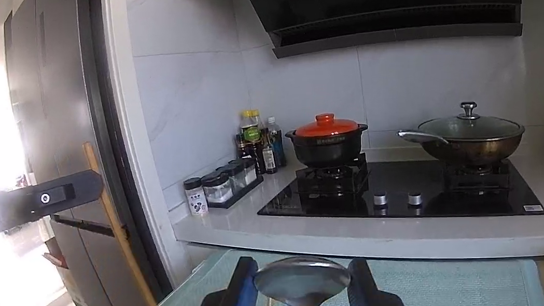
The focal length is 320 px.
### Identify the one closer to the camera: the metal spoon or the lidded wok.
the metal spoon

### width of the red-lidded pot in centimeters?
22.4 centimetres

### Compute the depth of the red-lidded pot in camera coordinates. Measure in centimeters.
88.0 centimetres

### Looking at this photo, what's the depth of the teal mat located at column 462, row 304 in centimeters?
48.2 centimetres

